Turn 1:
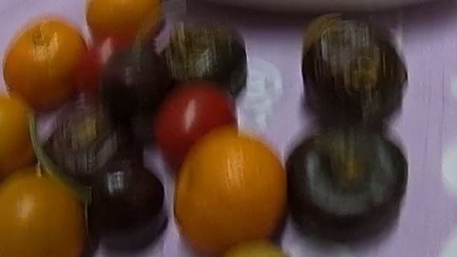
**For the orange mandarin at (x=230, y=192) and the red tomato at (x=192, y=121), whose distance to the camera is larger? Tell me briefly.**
I think the red tomato.

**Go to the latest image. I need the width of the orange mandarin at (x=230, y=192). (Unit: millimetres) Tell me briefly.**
I'd put it at 35 millimetres.

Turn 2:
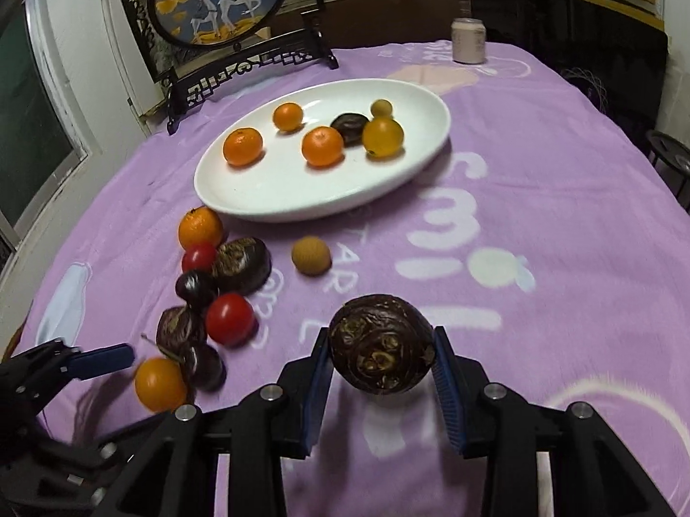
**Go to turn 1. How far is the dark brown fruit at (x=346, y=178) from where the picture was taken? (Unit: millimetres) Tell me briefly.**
About 129 millimetres from the camera.

